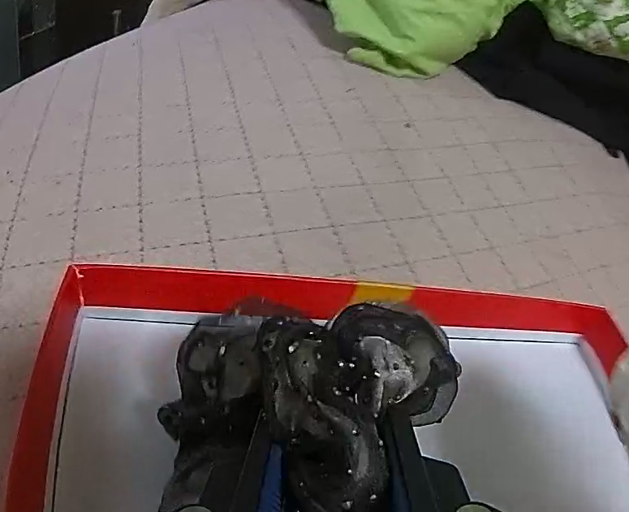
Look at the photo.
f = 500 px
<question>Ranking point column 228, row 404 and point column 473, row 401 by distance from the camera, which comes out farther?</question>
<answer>point column 473, row 401</answer>
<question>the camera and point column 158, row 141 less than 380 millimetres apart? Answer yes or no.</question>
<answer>yes</answer>
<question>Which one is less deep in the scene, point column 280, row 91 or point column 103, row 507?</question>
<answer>point column 103, row 507</answer>
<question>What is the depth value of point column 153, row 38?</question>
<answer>419 millimetres</answer>
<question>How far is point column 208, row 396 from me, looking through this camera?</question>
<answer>119 millimetres</answer>
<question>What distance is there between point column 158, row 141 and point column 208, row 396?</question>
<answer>223 millimetres</answer>
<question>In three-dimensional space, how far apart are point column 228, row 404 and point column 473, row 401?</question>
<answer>123 millimetres</answer>
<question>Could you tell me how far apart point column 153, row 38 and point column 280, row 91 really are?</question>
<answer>150 millimetres</answer>
